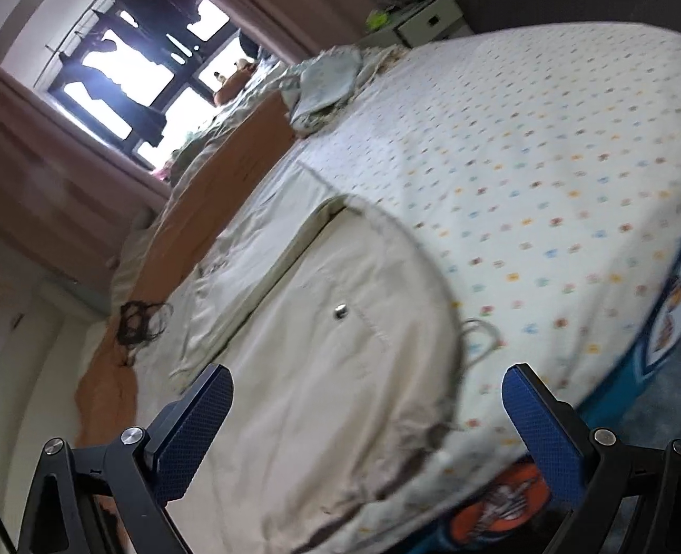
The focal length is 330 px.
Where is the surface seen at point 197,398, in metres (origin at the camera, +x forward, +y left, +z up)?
(0.085, 0.043, -0.036)

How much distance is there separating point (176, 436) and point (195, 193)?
99.1 centimetres

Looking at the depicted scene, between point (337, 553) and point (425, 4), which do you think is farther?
point (425, 4)

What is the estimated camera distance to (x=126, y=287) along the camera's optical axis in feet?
3.646

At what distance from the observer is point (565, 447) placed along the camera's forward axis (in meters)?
0.058

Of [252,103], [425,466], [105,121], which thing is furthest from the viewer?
[105,121]

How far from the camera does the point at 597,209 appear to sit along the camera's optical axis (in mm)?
177

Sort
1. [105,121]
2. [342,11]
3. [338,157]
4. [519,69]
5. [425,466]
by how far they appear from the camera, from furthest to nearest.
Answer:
[105,121], [342,11], [338,157], [519,69], [425,466]

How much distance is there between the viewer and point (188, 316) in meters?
0.705

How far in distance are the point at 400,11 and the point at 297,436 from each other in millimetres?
1714

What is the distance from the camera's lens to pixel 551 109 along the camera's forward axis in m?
0.252

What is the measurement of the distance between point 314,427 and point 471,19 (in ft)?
5.849

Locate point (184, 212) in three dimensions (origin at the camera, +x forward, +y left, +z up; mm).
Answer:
(925, 490, 200)

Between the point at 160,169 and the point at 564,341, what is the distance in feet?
8.219

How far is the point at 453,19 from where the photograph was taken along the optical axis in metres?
1.131

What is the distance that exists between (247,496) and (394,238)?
0.271 meters

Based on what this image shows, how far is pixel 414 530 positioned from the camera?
0.158m

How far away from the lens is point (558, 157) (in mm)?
222

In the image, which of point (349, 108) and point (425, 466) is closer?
point (425, 466)

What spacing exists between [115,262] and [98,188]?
16.42 inches

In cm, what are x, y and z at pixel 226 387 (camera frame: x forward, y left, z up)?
(10.2, 3.9, -3.7)

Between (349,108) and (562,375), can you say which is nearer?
(562,375)

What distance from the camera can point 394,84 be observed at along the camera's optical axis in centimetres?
57.8
